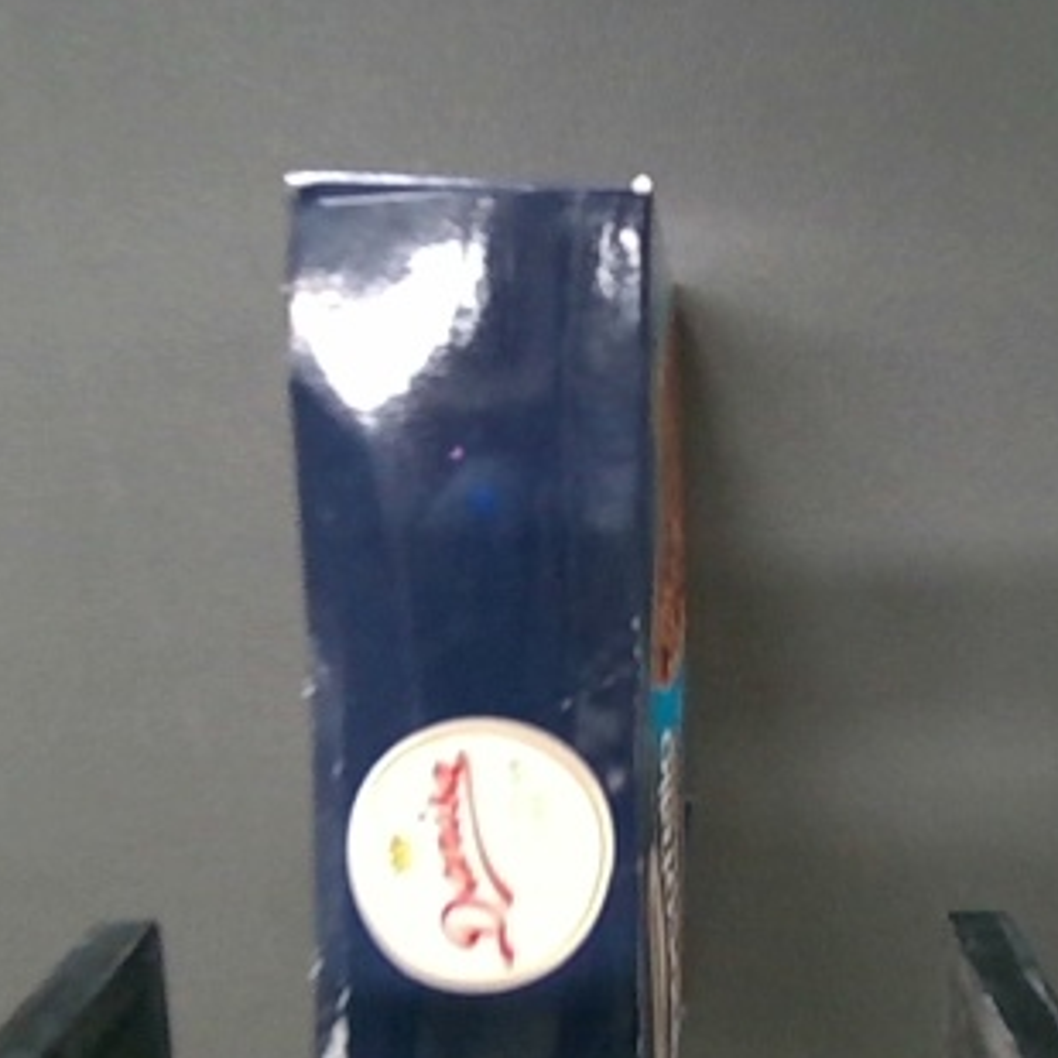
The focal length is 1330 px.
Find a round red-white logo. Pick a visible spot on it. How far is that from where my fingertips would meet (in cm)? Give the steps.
Where the fingertips would meet: at (541, 915), depth ≈ 16.3 cm
Round red-white logo: at (487, 850), depth ≈ 15.1 cm
Forward = object depth − fingertip depth = 15.1 − 16.3 = -1.2 cm
Right of the fingertips ≈ -0.5 cm
Down from the fingertips ≈ -1.1 cm
Total distance = √(forward² + right² + down²) = √((-1.2)² + (-0.5)² + (-1.1)²) = 1.7 cm
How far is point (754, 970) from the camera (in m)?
0.281
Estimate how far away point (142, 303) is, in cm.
27.6
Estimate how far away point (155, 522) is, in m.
0.279
